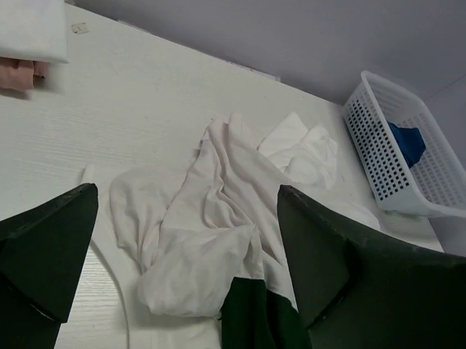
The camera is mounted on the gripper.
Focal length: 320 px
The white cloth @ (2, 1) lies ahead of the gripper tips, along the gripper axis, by 31.2 cm.
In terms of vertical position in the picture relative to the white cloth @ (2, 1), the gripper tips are further down.
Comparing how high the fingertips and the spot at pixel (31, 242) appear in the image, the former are higher.
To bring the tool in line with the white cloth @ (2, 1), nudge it left.
